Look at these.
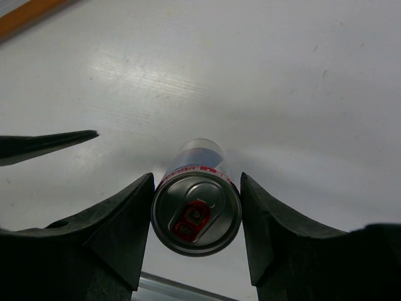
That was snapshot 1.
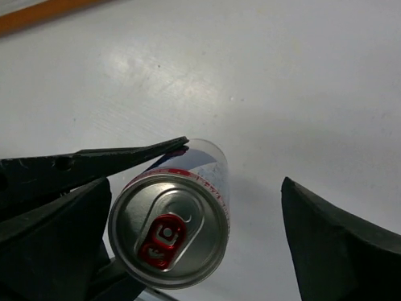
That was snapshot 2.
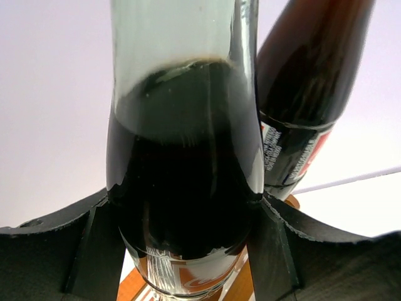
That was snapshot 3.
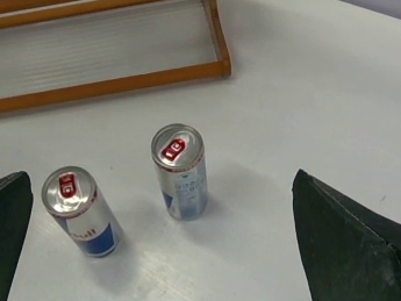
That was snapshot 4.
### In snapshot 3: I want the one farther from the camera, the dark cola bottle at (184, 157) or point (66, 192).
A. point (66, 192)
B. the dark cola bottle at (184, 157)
A. point (66, 192)

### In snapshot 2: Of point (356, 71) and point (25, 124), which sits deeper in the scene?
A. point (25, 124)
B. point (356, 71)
A. point (25, 124)

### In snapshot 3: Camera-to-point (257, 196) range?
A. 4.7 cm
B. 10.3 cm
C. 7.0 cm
B. 10.3 cm

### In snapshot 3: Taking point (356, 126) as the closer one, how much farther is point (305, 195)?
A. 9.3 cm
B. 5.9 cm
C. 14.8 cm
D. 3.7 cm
C. 14.8 cm

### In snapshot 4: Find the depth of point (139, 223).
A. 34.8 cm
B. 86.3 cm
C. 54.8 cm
C. 54.8 cm

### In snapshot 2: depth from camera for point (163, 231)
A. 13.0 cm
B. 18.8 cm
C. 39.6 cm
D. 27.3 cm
A. 13.0 cm

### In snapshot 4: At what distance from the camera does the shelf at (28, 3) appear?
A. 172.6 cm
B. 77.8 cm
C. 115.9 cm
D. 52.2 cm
D. 52.2 cm

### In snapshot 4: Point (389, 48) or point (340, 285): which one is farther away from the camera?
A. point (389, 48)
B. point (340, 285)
A. point (389, 48)

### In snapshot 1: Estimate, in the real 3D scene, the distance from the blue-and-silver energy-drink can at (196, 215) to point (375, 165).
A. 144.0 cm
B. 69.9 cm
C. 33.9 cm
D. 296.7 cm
C. 33.9 cm

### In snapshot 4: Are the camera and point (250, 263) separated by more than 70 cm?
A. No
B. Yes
A. No

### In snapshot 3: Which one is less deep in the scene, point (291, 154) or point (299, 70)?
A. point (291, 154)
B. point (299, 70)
B. point (299, 70)

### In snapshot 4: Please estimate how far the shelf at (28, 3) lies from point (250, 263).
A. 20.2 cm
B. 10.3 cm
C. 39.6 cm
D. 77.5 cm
C. 39.6 cm

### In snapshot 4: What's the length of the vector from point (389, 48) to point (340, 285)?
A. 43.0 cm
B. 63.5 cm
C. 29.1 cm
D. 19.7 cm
B. 63.5 cm

